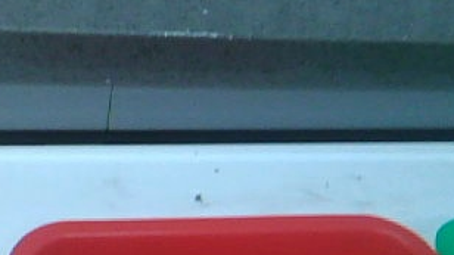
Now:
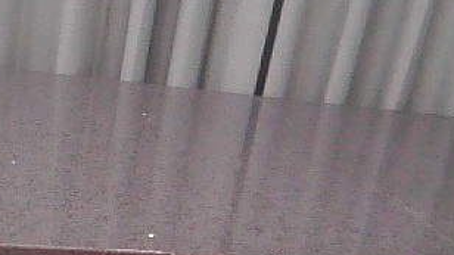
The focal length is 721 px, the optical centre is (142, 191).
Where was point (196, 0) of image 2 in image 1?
out of view
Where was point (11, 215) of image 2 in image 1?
out of view
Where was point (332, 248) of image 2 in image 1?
[424, 22]
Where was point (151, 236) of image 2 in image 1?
[204, 12]
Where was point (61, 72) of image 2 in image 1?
out of view
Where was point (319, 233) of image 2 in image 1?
[409, 1]
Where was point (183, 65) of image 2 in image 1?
out of view
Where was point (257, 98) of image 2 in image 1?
out of view
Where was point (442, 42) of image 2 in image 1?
out of view
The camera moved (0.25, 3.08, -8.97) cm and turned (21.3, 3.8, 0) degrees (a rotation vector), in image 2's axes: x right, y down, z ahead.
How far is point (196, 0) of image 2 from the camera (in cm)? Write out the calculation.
In image 1: out of view, so can't triangulate
Depth ≈ 122.0 cm
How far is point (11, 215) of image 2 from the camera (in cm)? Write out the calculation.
In image 1: out of view, so can't triangulate
Depth ≈ 61.8 cm
